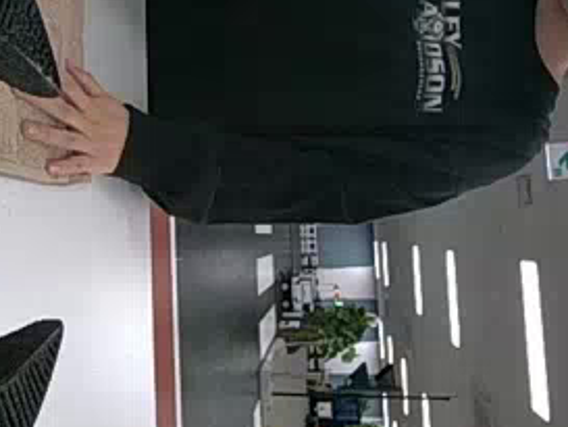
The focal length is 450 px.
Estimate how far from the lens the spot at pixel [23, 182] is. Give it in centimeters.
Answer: 36.4 centimeters.
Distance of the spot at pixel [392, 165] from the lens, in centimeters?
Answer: 61.2 centimeters.
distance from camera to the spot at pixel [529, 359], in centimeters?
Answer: 394.0 centimeters.
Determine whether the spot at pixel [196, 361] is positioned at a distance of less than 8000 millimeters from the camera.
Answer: Yes.
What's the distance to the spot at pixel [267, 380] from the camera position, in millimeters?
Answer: 6620 millimeters.
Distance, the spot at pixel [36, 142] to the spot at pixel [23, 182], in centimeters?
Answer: 3.7 centimeters.
